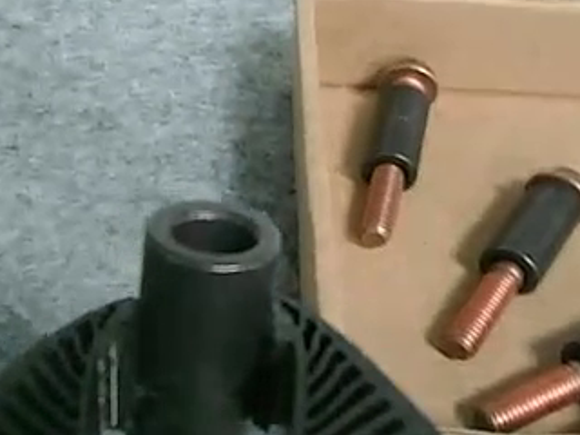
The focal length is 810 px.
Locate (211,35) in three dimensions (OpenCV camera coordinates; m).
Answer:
(-0.030, -0.070, 0.308)

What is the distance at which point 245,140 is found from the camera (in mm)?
272

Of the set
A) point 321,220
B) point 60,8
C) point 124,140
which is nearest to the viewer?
point 321,220

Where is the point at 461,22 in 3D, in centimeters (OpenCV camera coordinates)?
(5.8, -6.6, 27.6)

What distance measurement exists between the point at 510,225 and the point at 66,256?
129mm

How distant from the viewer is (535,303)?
9.41 inches

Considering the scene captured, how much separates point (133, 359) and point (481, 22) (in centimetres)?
20.0

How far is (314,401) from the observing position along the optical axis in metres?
0.104

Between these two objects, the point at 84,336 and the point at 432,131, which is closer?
the point at 84,336

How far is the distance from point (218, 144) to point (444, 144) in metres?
0.077

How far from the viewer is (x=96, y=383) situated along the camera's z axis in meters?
0.106

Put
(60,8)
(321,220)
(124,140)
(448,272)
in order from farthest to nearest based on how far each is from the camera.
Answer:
1. (60,8)
2. (124,140)
3. (448,272)
4. (321,220)

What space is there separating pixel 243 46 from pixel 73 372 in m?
0.218

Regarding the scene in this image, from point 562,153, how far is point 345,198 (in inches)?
3.14

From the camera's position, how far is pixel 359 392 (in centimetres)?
10.7

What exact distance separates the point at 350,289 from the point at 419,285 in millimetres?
20

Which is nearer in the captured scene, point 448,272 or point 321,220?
point 321,220

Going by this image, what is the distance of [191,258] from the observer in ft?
0.356

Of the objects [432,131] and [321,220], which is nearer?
[321,220]

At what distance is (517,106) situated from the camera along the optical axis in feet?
0.967

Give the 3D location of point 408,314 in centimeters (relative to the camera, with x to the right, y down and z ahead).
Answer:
(3.3, 2.7, 23.2)

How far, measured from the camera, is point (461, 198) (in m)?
0.263

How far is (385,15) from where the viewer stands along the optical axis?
271mm
